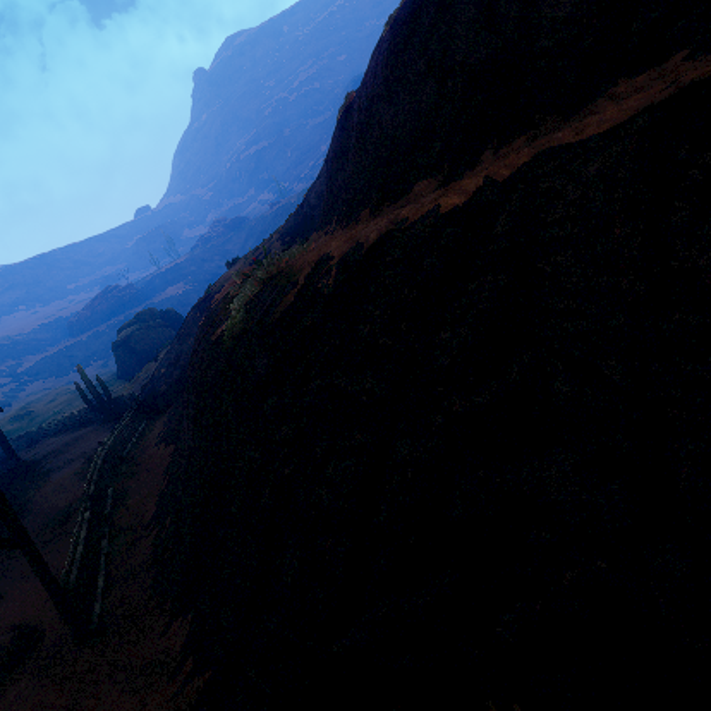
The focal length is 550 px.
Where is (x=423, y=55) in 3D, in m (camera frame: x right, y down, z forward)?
(0.90, -4.16, 7.52)

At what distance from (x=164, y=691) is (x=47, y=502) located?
48.5 feet

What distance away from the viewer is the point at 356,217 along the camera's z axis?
8298mm

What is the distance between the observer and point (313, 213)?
2484cm

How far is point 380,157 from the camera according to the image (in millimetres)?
8217

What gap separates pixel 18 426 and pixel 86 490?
166ft

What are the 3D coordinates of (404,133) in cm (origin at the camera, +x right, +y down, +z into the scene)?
(65, -318, 776)

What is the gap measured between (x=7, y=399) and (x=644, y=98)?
258 ft

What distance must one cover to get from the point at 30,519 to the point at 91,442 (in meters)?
7.60

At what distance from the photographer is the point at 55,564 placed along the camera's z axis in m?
12.4

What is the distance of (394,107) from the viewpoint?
317 inches

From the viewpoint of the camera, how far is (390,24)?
29.6 ft

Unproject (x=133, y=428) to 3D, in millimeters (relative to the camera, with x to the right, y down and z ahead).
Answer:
(-8734, 2800, 20753)

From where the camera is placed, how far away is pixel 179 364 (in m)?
26.9

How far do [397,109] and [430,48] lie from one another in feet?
2.91

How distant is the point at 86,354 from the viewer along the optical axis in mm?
74822

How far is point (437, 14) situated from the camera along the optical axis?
736 centimetres
